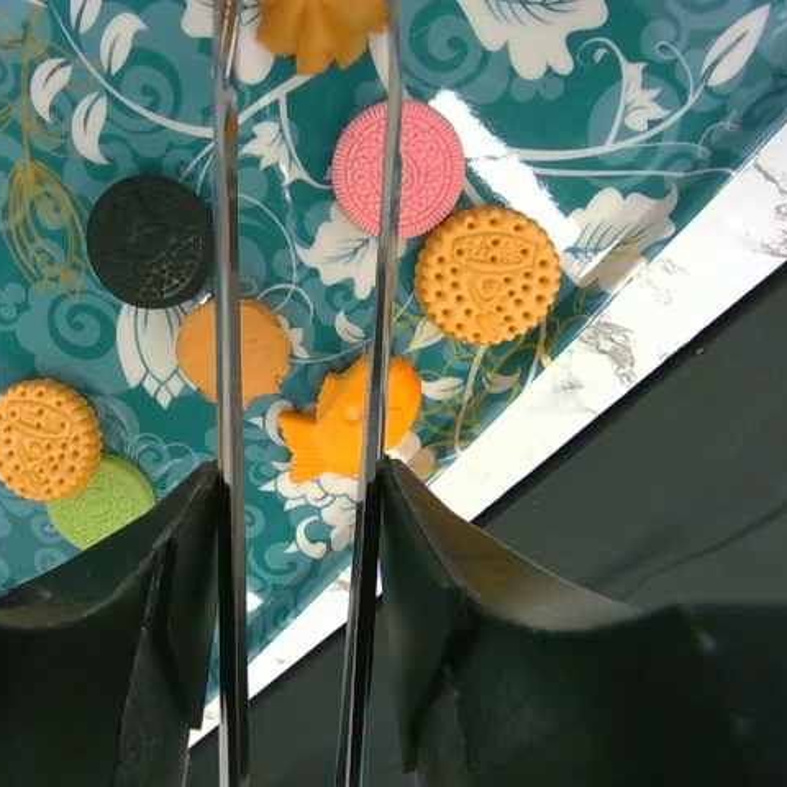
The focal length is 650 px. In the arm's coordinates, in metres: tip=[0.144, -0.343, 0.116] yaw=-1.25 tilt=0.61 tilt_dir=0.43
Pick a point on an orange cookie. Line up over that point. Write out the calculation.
Orange cookie: pixel (487, 277)
Spot straight below the gripper: (322, 379)
Gap right in the picture ~ 0.057 m
Gap up in the picture ~ 0.038 m
Picture right, in the arm's axes = (cos(yaw), sin(yaw)) = (cos(-1.25), sin(-1.25)) = (0.315, -0.949)
Picture up, in the arm's axes = (-sin(yaw), cos(yaw)) = (0.949, 0.315)
Move = gap right * picture right + gap up * picture up = 0.057 * (0.315, -0.949) + 0.038 * (0.949, 0.315) = (0.054, -0.042) m
Target = tip + move = (0.144, -0.343) + (0.054, -0.042) = (0.198, -0.385) m
Length of the move = sqrt(0.054**2 + (-0.042)**2) = 0.068 m
Lined up before moving (within 0.02 m)? 0.068 >= 0.02, so no
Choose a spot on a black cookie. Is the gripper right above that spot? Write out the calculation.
Black cookie: pixel (150, 233)
Spot straight below the gripper: (322, 379)
Gap right in the picture ~ -0.058 m
Gap up in the picture ~ 0.053 m
Picture right, in the arm's axes = (cos(yaw), sin(yaw)) = (cos(-1.25), sin(-1.25)) = (0.315, -0.949)
Picture up, in the arm's axes = (-sin(yaw), cos(yaw)) = (0.949, 0.315)
Move = gap right * picture right + gap up * picture up = -0.058 * (0.315, -0.949) + 0.053 * (0.949, 0.315) = (0.032, 0.072) m
Target = tip + move = (0.144, -0.343) + (0.032, 0.072) = (0.176, -0.271) m
Length of the move = sqrt(0.032**2 + 0.072**2) = 0.079 m
Lined up (within 0.02 m)? 0.079 >= 0.02, so no
